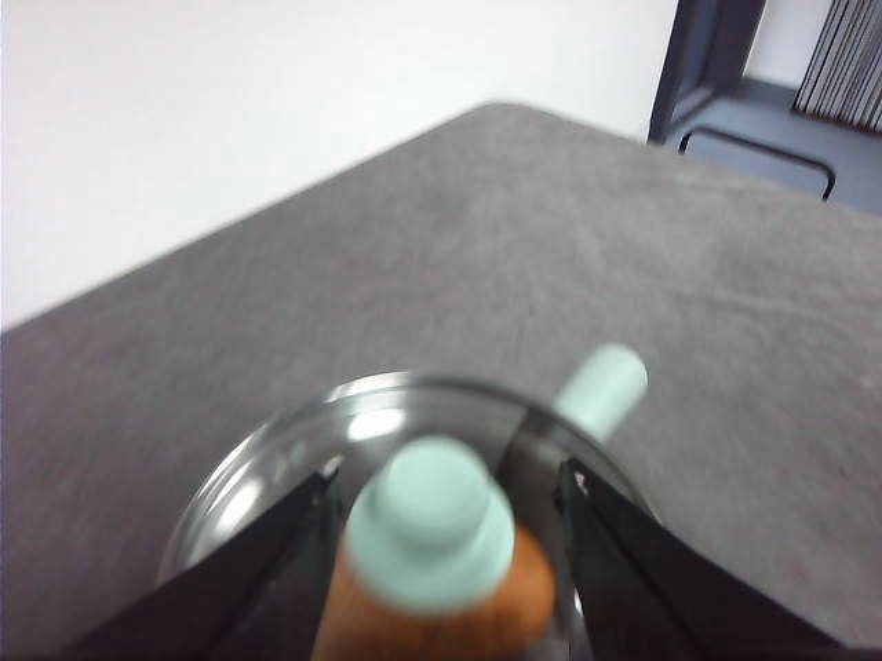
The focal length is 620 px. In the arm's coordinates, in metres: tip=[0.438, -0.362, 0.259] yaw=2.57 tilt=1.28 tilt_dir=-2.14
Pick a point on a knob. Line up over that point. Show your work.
Knob: pixel (429, 530)
Going straight down, the gripper lands at: (453, 609)
Gap right in the image ≈ -0.006 m
Gap up in the image ≈ 0.011 m
Image right, in the arm's axes = (cos(yaw), sin(yaw)) = (cos(2.57), sin(2.57)) = (-0.841, 0.541)
Image up, in the arm's axes = (-sin(yaw), cos(yaw)) = (-0.541, -0.841)
Move = gap right × image right + gap up × image up = -0.006 × (-0.841, 0.541) + 0.011 × (-0.541, -0.841) = (-0.001, -0.012) m
Target = tip + move = (0.438, -0.362) + (-0.001, -0.012) = (0.437, -0.374) m
Distance to move = √((-0.001)² + (-0.012)²) = 0.012 m
Already lined up (within 0.02 m)? 0.012 < 0.02, so yes
